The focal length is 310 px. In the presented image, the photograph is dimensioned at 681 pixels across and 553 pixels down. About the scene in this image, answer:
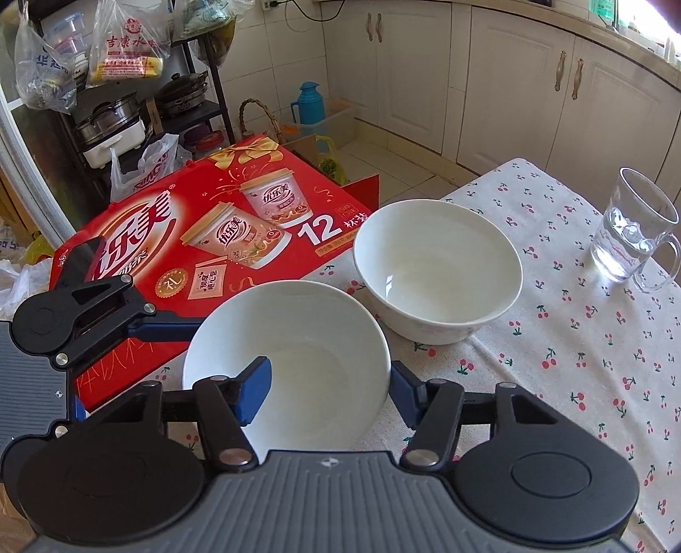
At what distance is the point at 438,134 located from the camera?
1.152 m

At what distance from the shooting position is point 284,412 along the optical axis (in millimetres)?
152

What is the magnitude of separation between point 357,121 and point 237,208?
1.374 metres

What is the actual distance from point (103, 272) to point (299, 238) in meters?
0.259

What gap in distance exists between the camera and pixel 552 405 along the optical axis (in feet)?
0.561

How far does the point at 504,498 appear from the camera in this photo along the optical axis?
42 mm

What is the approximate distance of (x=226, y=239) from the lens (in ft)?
1.101

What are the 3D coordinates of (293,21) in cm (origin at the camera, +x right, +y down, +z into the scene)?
(-17.2, -130.5, 109.8)

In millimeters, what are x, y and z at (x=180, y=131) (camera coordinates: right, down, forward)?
(-537, -581, 947)

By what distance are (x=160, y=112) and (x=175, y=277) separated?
3.556 feet

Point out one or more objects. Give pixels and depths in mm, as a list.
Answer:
- red drink carton (204, 238): 341 mm

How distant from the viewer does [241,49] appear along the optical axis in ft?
3.597

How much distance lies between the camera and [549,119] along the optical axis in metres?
0.714

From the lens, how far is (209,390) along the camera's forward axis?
0.285 feet

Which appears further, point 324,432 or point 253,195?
point 253,195

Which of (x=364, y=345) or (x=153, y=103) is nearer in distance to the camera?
(x=364, y=345)

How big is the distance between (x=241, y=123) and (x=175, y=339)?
1.474 meters

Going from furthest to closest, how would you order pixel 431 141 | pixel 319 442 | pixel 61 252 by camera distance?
1. pixel 431 141
2. pixel 61 252
3. pixel 319 442
